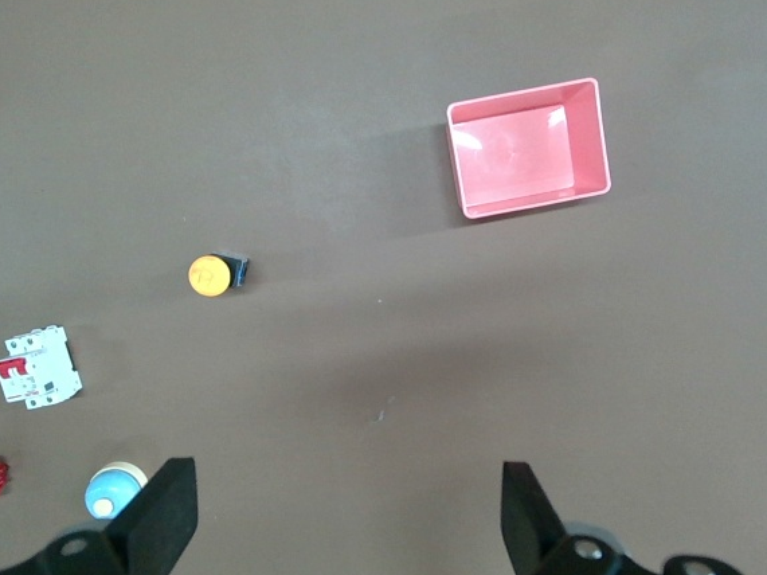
To get the yellow button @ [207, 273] over to the pink bin @ [527, 148], would it have to go right or left in the image?
right
Is a finger opening of 7.8 centimetres wide enough for the yellow button?
yes
If the robot picked up the yellow button and carried it over to the pink bin @ [527, 148], would it move up or down in the image?
up
